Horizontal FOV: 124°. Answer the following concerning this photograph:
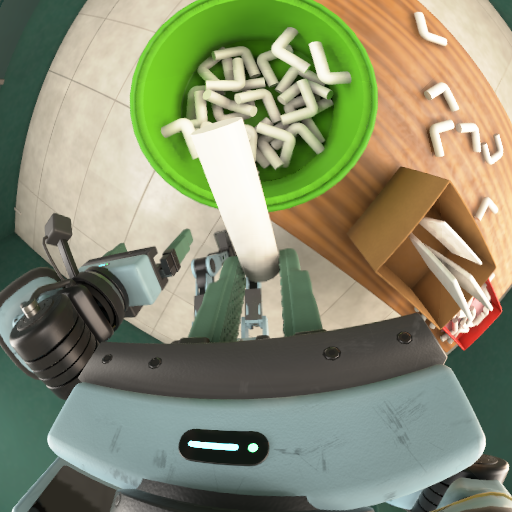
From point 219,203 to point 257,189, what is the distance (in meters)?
0.02

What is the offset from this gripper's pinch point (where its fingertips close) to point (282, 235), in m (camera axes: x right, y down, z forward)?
(0.157, -0.131, 1.279)

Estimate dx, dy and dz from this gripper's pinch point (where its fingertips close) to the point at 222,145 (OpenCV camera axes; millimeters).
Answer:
(-17, -51, -65)

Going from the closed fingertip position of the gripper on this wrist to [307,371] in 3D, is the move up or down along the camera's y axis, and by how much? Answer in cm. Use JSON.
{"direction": "down", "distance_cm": 2.1}

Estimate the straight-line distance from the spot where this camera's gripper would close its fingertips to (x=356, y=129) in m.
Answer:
0.34

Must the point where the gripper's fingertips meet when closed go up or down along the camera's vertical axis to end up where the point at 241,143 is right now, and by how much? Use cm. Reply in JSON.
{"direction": "up", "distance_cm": 5.4}

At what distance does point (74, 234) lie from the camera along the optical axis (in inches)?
59.17

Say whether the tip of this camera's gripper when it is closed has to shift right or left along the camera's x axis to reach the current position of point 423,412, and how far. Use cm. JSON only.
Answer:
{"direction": "right", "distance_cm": 3.0}

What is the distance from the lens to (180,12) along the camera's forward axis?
24.0cm

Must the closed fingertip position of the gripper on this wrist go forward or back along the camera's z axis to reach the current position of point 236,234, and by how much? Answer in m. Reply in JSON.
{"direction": "back", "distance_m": 0.033}

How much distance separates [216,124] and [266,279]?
3.53 inches

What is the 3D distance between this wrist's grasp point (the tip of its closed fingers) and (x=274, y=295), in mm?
1510

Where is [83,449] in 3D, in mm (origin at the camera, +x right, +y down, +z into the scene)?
(-42, 48, 33)

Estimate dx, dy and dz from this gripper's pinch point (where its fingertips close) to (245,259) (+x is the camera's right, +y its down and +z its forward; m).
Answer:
(-0.010, -0.005, -0.021)

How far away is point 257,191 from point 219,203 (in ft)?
0.06

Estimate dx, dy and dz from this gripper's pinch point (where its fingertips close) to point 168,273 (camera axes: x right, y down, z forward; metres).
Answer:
(-0.100, 0.013, 0.094)

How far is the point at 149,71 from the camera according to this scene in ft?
1.01

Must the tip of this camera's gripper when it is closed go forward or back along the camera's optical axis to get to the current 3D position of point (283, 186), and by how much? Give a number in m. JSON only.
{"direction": "forward", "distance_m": 0.320}

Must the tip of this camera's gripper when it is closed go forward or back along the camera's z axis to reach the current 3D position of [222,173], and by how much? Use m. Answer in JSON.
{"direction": "back", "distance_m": 0.056}

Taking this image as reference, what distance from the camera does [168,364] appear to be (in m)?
0.06
